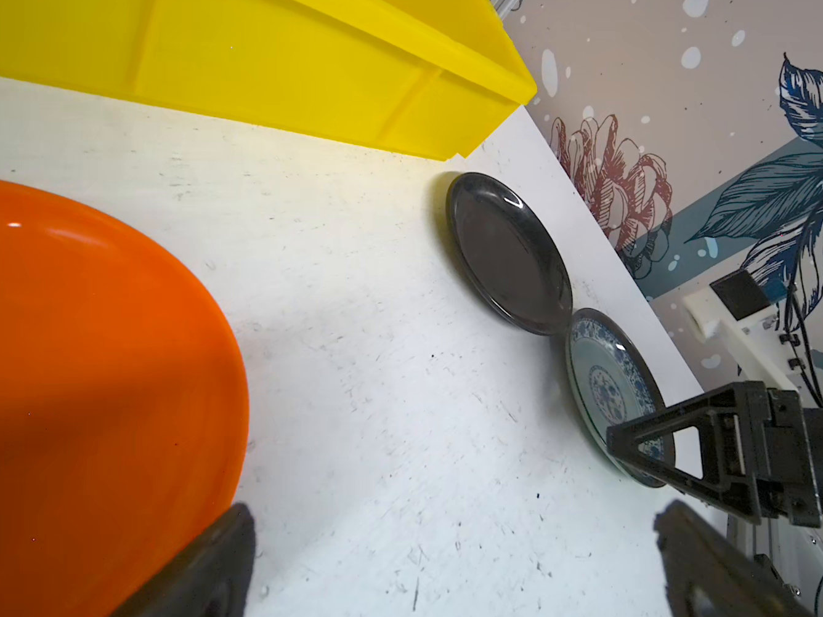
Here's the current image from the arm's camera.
How far in the gripper's pointing direction does the orange plate located at (26, 372) lie beyond the fingertips? Reply in plain English. 1.7in from the fingertips.
How far sideways must you move the gripper to be aligned with the orange plate located at (26, 372)? Reply in plain English. 5.3in left, roughly.
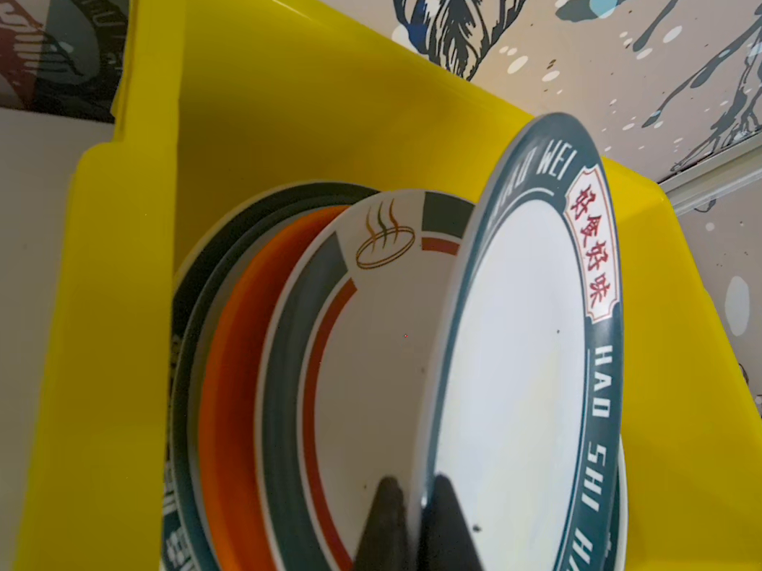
How far in the gripper's pointing direction does the orange plate located at (230, 436) lie beyond the fingertips? Reply in plain English. 1.6in from the fingertips.
How far sideways must you move the gripper to be aligned with the orange plate located at (230, 436)? Reply in plain English. 2.1in left, roughly.
